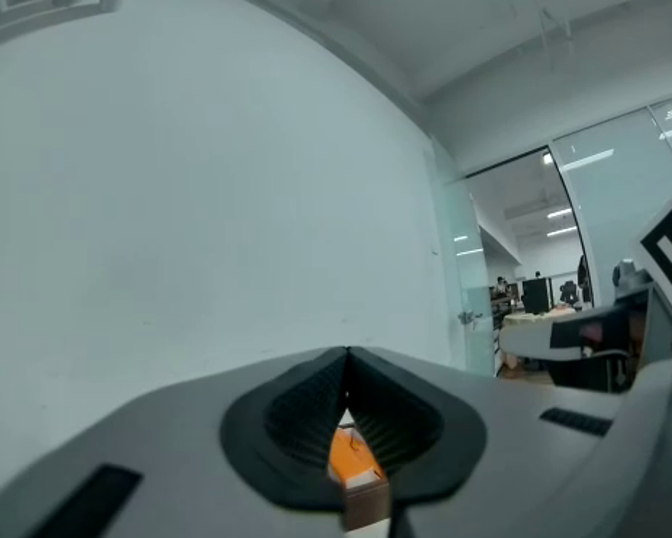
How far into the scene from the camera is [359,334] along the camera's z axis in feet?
2.419

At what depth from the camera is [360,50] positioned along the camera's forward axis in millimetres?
1328

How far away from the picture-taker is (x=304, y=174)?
2.226 ft

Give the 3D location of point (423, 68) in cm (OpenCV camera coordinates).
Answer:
(87.7, -200.5, 157.5)

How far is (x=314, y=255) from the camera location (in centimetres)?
66.6

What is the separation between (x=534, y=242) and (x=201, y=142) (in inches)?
274.35

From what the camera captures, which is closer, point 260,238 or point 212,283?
point 212,283

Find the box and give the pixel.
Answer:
(357,474)

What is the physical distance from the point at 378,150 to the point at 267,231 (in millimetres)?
766

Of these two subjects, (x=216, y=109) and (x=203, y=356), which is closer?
(x=203, y=356)

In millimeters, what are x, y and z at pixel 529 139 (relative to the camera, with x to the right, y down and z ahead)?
(1697, -1088, 1315)

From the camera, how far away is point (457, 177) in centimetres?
166.2

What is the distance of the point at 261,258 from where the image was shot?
0.557m

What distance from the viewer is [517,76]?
1.230 m

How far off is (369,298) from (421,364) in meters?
0.711

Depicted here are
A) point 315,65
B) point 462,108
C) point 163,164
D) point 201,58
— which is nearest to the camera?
point 163,164

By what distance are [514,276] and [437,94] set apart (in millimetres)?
5420

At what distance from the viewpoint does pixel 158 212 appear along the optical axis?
1.313ft
